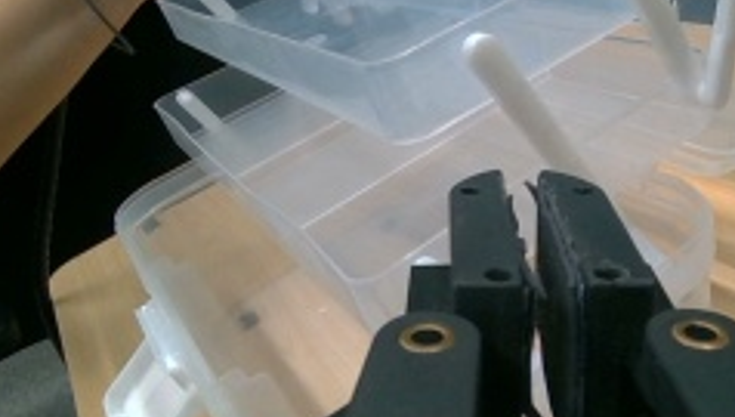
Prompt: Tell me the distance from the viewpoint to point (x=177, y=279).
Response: 0.364 m

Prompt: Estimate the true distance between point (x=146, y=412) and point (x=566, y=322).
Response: 0.295 m

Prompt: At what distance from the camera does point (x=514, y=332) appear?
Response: 0.077 m

